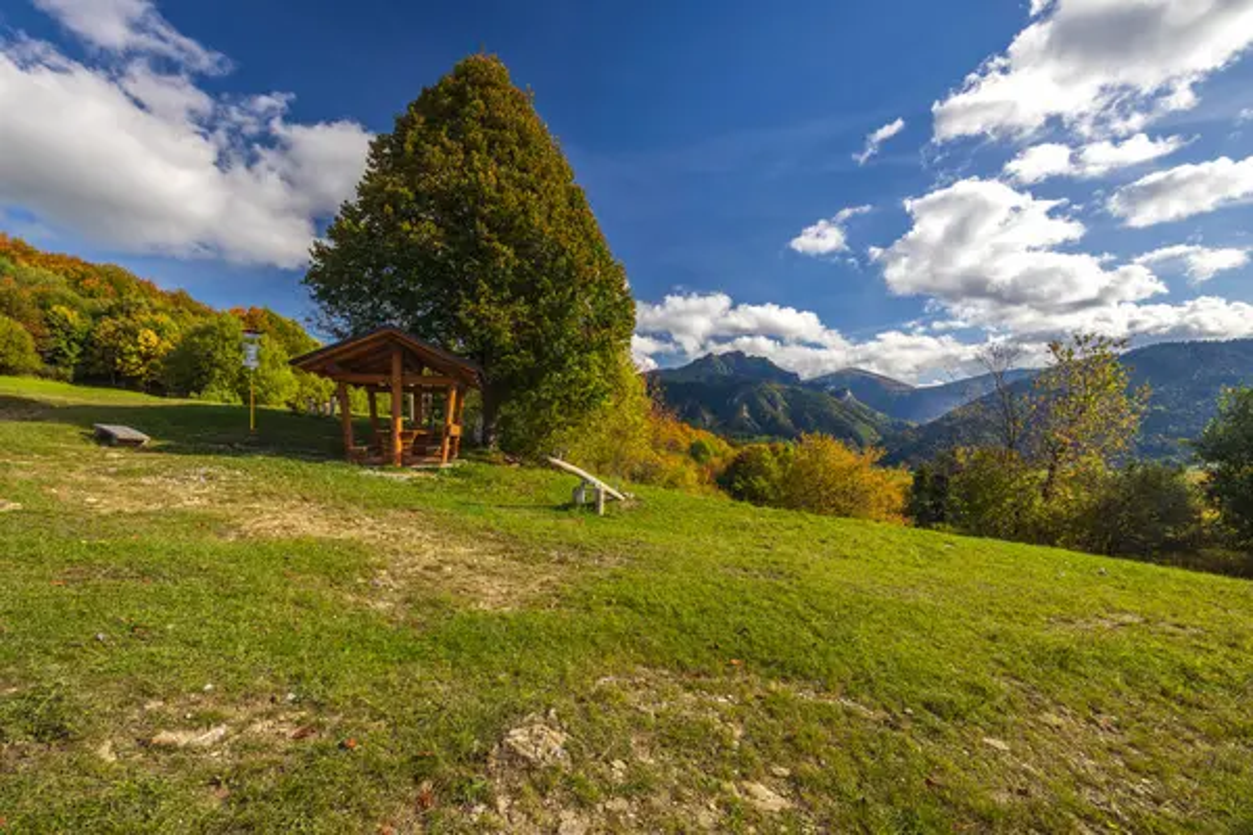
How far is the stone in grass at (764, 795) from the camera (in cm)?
407.2
